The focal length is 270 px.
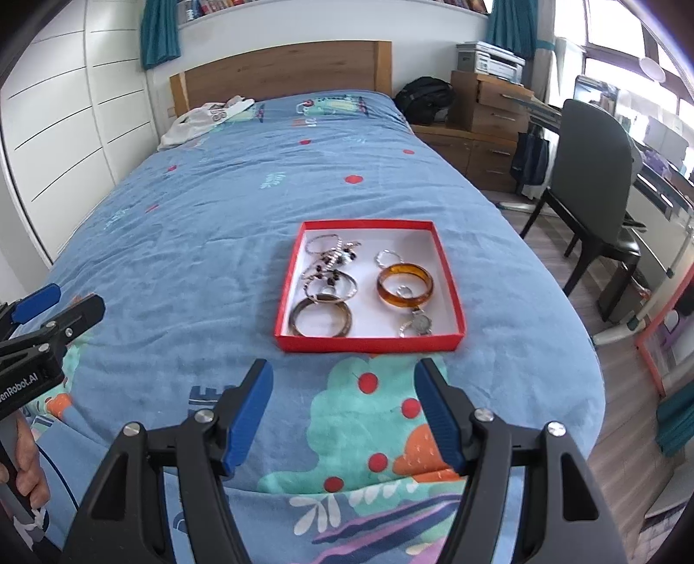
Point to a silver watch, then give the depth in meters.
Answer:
[418,323], 0.305 meters

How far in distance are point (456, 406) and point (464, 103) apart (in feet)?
6.336

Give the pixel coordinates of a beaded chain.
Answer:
(332,260)

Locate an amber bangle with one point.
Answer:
(405, 285)

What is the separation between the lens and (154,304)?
34.7cm

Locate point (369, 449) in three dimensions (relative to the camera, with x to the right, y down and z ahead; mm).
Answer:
(22, 158, 217)

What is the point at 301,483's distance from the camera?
198 millimetres

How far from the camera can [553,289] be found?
0.345 metres

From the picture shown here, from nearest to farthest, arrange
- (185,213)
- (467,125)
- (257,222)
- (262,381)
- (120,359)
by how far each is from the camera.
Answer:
1. (262,381)
2. (120,359)
3. (257,222)
4. (185,213)
5. (467,125)

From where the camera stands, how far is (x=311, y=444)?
0.222 metres

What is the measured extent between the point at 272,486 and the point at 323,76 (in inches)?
77.44

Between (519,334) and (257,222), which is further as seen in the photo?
(257,222)

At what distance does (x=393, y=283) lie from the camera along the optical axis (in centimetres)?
36.1

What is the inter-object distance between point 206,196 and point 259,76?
1.413 m

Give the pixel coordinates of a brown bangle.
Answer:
(321, 319)

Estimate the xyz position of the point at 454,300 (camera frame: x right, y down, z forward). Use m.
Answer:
(0.128, 0.022, 0.300)

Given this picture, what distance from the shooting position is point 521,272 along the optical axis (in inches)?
14.42

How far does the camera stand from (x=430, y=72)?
4.570 ft

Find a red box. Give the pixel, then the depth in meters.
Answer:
(452,284), 0.310 meters

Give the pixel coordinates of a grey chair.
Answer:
(595, 182)

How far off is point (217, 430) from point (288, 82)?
195.1 centimetres

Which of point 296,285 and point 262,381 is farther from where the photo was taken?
point 296,285

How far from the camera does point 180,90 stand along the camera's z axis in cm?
128.0
